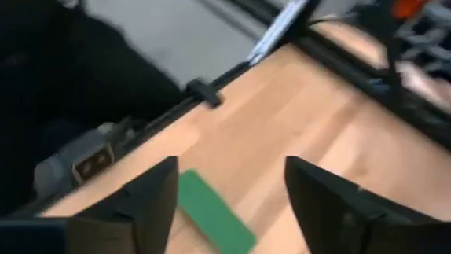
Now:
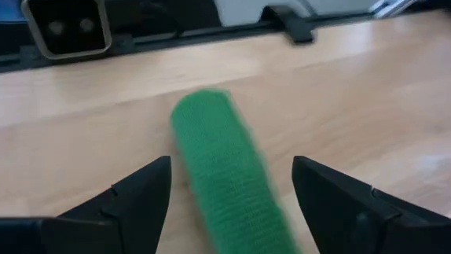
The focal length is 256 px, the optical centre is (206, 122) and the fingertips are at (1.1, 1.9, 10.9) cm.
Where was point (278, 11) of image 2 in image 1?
[191, 86]
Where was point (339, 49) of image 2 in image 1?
[239, 99]
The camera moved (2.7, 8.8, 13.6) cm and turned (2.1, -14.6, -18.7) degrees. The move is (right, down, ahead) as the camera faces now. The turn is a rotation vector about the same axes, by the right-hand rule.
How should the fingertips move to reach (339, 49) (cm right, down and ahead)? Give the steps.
Match in image 1: (239, 99)
Lens distortion: small
Without the rotation = (239, 99) rotated by (-2.1, 14.6, 18.7) degrees = (312, 131)
Shift in y = 131 − 49 = 82 px
Pixels from centre = 131 − 122 = 9 px
Depth = (focal length × move down − pixels from centre × move ahead) ÷ shift = (256 × 8.8 − 9 × 13.6) ÷ 82 = (2252.8 − 122.4) ÷ 82 = 2130.4 ÷ 82 = 26.0 cm
Right of the camera ≈ 13.7 cm
Down from the camera ≈ -7.5 cm
Offset = (right, down, depth) − fingertips = (13.7, -7.5, 26.0) − (1.1, 1.9, 10.9) = (12.6, -9.4, 15.1) cm
If I closed now, would that point be between the fingertips? no
